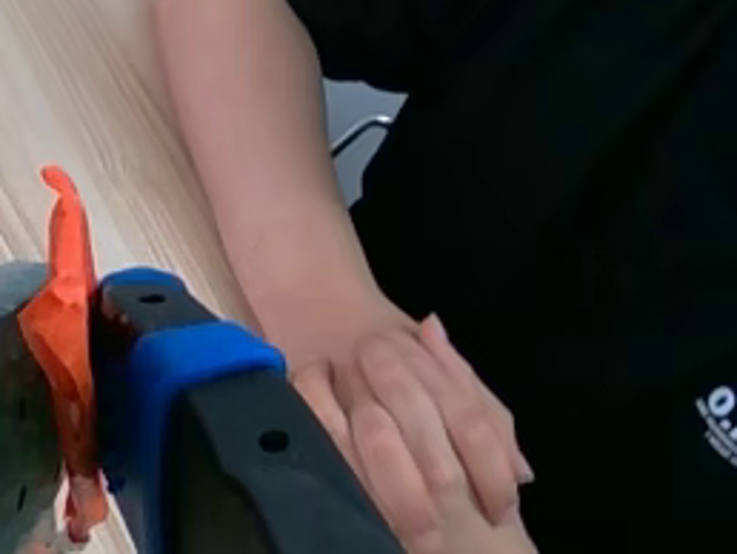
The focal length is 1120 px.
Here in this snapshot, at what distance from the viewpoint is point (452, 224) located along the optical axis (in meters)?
0.658

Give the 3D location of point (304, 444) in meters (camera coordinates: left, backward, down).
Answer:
(0.005, -0.091, 0.014)

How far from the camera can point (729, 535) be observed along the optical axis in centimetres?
62.8

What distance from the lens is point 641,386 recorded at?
0.618 metres

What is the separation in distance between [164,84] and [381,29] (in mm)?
129

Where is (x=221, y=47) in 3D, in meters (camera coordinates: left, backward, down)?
(0.082, -0.616, -0.127)

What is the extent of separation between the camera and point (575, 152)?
23.72 inches

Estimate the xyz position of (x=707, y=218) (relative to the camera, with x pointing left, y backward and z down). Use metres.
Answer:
(-0.164, -0.582, -0.029)

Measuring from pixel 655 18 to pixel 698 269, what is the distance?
0.127 meters

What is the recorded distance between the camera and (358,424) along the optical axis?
469mm

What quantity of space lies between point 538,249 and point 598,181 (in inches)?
1.97

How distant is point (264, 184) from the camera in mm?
583

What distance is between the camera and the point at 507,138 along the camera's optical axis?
623 millimetres

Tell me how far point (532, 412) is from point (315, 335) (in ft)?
0.584

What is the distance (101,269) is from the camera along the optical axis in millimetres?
535

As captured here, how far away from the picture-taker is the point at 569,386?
639 millimetres

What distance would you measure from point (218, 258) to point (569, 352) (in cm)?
19.8
